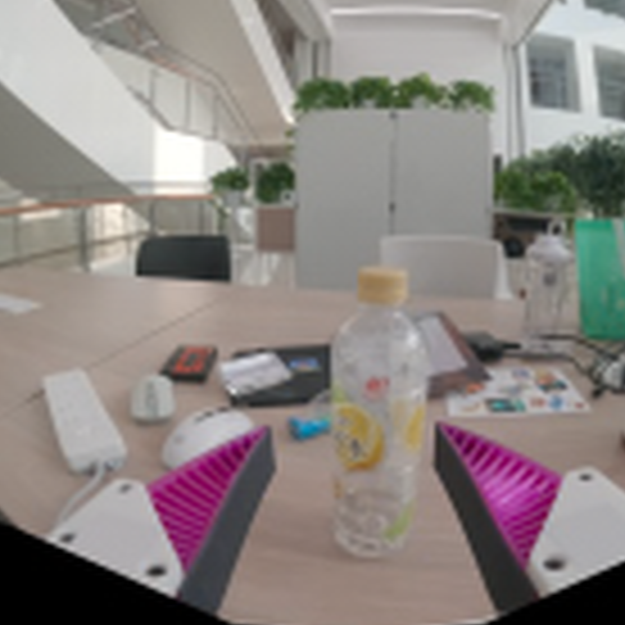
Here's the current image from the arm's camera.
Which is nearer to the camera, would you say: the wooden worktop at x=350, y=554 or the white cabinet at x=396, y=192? the wooden worktop
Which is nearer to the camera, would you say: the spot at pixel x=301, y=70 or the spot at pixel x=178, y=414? the spot at pixel x=178, y=414
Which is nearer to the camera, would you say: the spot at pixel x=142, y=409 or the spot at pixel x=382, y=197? the spot at pixel x=142, y=409
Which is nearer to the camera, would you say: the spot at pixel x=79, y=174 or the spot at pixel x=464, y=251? the spot at pixel x=464, y=251
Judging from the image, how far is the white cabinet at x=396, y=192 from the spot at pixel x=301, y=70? approximately 675 centimeters
